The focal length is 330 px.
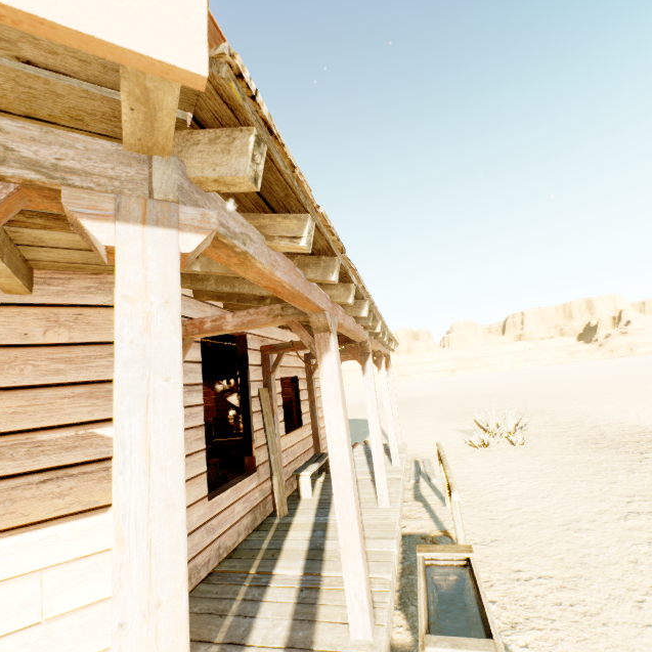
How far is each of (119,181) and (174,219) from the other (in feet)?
0.60

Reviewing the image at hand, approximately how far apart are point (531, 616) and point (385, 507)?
2.20 meters

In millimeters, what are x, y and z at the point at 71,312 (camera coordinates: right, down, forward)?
(-1751, -92, 2247)

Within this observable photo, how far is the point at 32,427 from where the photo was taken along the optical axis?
2.03 metres

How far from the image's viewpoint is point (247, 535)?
4.65m

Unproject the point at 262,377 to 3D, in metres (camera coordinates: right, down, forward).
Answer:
(-1.14, 0.92, 5.88)

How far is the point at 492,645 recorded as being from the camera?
2315 mm

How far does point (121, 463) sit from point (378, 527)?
4483 mm

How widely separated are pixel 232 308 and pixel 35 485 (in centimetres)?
320

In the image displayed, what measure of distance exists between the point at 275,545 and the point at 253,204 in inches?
172

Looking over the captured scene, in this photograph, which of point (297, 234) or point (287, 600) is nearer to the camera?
point (297, 234)

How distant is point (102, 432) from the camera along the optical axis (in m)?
2.20

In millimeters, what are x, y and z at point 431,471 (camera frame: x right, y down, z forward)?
(2550, 3513, 7937)

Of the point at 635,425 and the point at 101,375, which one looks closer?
the point at 101,375

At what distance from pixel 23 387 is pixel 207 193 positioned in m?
1.87

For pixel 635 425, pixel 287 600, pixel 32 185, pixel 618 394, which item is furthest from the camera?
pixel 618 394

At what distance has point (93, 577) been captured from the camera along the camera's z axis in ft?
6.66

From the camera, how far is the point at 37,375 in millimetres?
2093

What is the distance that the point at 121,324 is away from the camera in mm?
929

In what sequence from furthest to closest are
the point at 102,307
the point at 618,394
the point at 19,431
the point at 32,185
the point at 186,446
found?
the point at 618,394, the point at 186,446, the point at 102,307, the point at 19,431, the point at 32,185

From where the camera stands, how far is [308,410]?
801 cm

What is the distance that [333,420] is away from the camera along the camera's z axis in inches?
112
